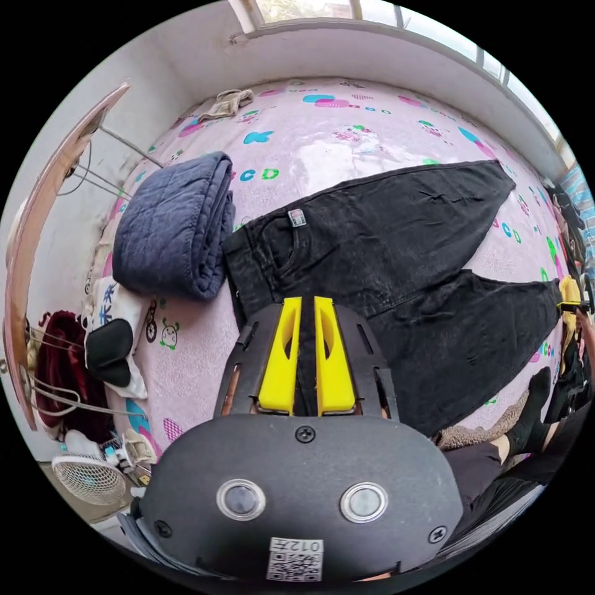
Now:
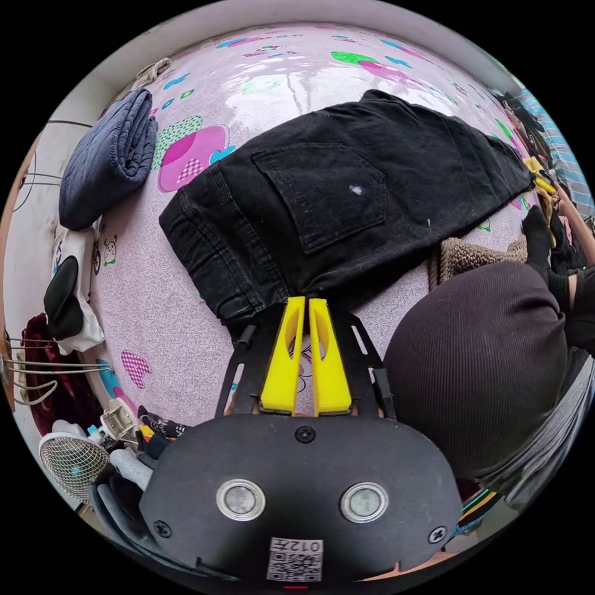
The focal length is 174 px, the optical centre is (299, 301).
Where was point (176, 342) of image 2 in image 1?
hidden
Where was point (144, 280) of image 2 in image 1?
[208, 390]
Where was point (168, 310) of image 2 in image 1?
hidden
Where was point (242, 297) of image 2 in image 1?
hidden
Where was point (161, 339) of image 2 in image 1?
hidden
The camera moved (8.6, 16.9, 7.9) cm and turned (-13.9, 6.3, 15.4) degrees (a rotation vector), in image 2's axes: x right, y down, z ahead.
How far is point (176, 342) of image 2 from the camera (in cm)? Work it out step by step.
In image 1: hidden, so can't triangulate
Depth by eye ≈ 21.6 cm
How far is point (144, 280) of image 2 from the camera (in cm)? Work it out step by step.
In image 1: (208, 390)
Lens distortion: too large to triangulate
Depth by eye ≈ 20.6 cm
